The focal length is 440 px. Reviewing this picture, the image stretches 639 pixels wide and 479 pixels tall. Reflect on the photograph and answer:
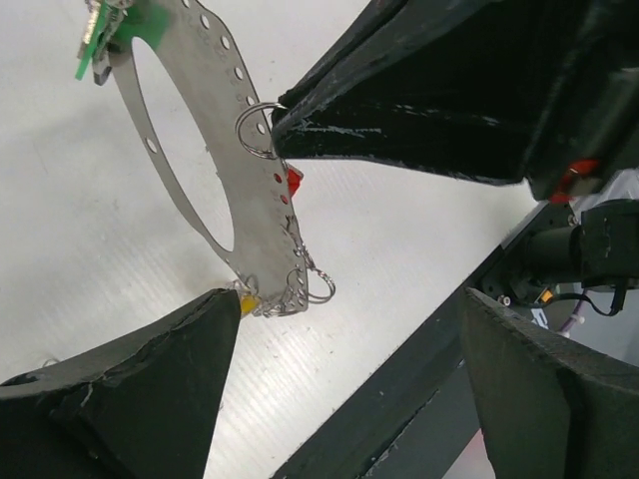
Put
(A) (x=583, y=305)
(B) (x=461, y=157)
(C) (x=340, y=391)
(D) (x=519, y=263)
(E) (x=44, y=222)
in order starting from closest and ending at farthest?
(B) (x=461, y=157) < (E) (x=44, y=222) < (C) (x=340, y=391) < (D) (x=519, y=263) < (A) (x=583, y=305)

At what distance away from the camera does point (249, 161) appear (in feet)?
0.546

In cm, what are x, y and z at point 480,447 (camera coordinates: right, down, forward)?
(16.2, 20.9, 42.1)

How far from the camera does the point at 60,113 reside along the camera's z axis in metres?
0.301

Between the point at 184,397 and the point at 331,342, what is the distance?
26.6 centimetres

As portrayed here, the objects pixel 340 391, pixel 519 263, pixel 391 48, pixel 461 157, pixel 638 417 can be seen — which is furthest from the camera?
pixel 519 263

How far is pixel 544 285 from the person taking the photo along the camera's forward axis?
46.8 cm

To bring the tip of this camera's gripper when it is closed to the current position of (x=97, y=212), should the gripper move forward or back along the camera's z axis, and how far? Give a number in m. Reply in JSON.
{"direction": "forward", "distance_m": 0.153}

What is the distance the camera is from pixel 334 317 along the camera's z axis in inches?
14.51

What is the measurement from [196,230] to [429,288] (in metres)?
0.225

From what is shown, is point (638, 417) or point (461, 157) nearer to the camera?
point (638, 417)

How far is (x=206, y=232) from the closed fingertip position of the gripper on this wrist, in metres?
0.206

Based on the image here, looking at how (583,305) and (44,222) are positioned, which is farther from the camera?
(583,305)

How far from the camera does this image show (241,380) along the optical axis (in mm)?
327

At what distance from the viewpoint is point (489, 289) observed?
0.449m

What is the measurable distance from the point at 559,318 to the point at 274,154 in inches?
19.18

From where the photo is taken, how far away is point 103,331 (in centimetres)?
29.3

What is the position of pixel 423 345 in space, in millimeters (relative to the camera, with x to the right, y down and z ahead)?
(100, 101, 406)

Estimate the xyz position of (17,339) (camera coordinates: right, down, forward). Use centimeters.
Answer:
(-18.2, 6.1, 27.2)

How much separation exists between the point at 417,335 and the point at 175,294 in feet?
0.724

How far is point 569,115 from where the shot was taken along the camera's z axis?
0.341 ft

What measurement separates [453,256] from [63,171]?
0.343 meters

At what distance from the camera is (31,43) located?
0.300m

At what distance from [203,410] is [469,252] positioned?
0.381 m

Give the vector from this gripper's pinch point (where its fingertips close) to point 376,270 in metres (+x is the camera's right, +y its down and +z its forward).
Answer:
(0.044, 0.009, 0.244)

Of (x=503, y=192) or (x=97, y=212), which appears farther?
(x=503, y=192)

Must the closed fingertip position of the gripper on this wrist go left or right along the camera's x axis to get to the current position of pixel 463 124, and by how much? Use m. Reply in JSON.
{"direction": "right", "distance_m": 0.033}
